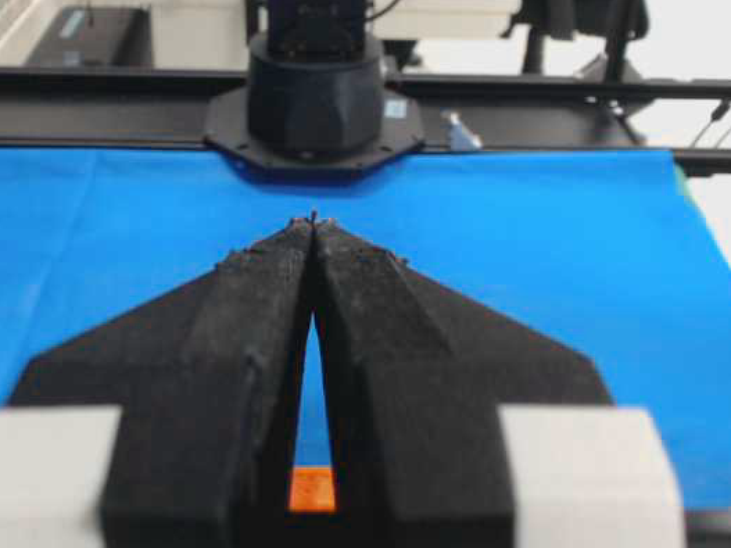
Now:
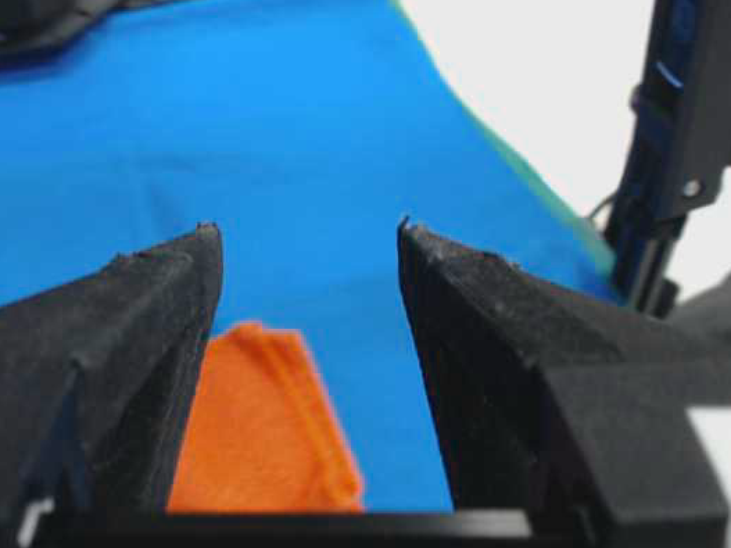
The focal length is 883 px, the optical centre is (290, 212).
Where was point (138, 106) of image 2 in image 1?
[422, 234]
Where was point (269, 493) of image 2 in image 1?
out of view
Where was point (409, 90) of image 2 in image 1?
[692, 269]
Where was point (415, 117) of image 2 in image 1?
[696, 294]
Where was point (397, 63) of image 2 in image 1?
[681, 242]
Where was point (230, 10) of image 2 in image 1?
[518, 169]
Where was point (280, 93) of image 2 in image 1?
[560, 248]
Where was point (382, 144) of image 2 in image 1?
[659, 312]
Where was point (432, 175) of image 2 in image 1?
[710, 350]
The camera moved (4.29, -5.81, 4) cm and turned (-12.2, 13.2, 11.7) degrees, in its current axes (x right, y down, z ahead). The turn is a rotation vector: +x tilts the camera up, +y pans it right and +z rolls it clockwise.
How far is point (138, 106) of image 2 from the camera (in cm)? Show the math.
Same point in image 1: (422, 234)
Lens distortion: small
Without the rotation = (422, 234) rotated by (12.2, -13.2, -11.7) degrees = (201, 38)
Parallax in y = 38 - 106 = -68 px
Pixels from centre = 38 - 212 = -174 px
Depth = (focal length * move down - pixels from centre * move ahead) / parallax = (883 * (-5.81) - (-174) * 4) / (-68) = (-5130.23 - (-696)) / (-68) = -4434.23 / (-68) = 65.2 cm
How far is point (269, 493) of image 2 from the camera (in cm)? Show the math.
Same point in image 1: out of view, so can't triangulate
Estimated depth ≈ 41.8 cm
